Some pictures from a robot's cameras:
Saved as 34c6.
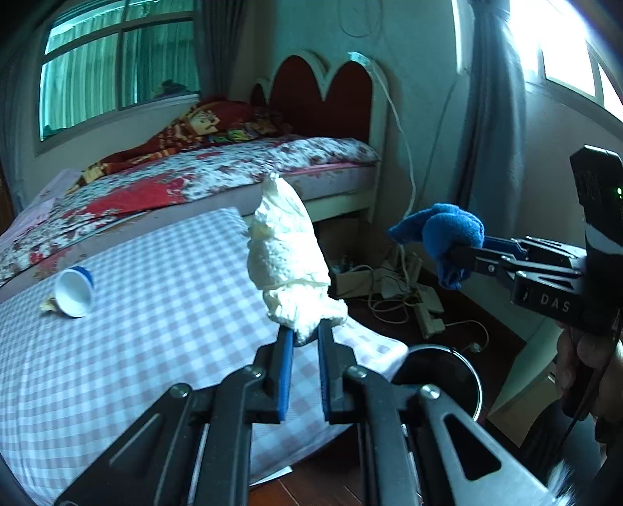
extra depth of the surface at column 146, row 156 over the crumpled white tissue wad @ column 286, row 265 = 0.947 metres
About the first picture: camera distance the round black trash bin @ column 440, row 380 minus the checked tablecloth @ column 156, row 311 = 0.189 metres
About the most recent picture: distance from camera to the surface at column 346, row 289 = 0.898 metres
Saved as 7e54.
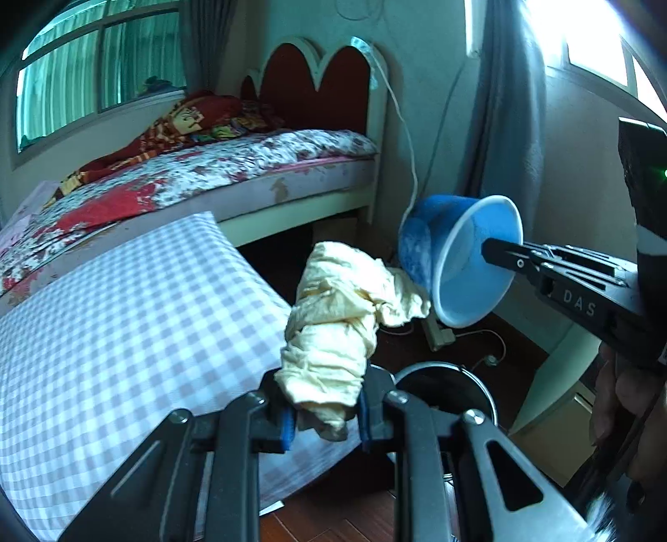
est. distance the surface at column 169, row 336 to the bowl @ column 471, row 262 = 0.312 metres
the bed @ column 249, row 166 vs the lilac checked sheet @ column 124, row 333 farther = the bed
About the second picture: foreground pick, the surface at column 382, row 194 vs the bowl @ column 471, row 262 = the bowl @ column 471, row 262
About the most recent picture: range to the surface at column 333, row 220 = 1.004 metres
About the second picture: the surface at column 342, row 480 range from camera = 0.461 metres
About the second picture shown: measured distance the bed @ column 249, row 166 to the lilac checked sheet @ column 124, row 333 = 0.543 metres
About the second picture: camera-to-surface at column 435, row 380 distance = 0.476 metres
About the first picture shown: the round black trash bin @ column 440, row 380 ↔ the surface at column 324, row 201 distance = 0.723 metres
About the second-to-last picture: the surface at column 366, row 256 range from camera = 1.043 metres
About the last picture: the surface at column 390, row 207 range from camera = 1.002 metres
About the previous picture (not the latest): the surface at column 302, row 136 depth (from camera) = 1.261 metres
